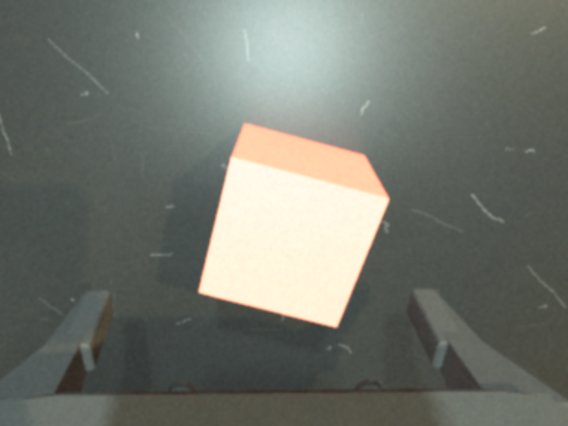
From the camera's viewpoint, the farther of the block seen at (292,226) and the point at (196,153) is the point at (196,153).
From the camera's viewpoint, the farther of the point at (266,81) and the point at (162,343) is the point at (162,343).
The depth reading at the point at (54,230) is 6 in.
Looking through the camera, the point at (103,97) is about 6 in away.
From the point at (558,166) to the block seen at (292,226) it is 4 in.
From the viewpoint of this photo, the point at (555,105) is 6 in away.
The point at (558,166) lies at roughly 6 in from the camera.
